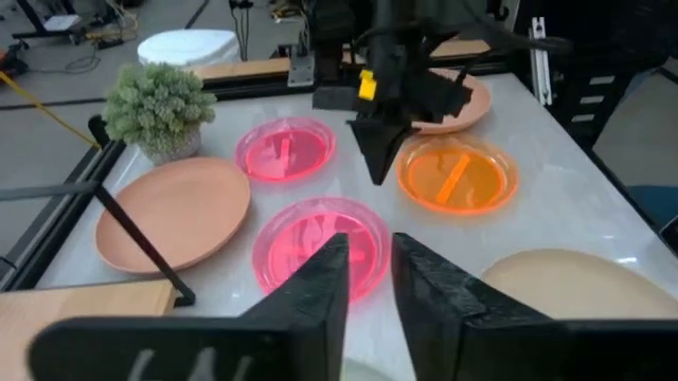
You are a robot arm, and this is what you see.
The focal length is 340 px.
What's the distance from my viewpoint to the surface at column 343, row 311?
[A] 6 inches
[B] 2 inches
[C] 3 inches
[D] 1 inch
C
checking depth order, the surface at column 452, row 114 or the surface at column 84, row 44 nearer the camera?
[A] the surface at column 452, row 114
[B] the surface at column 84, row 44
A
What's the 3D distance the surface at column 457, row 94 to the surface at column 287, row 182?
[A] 3 inches
[B] 7 inches
[C] 5 inches
[D] 10 inches
D
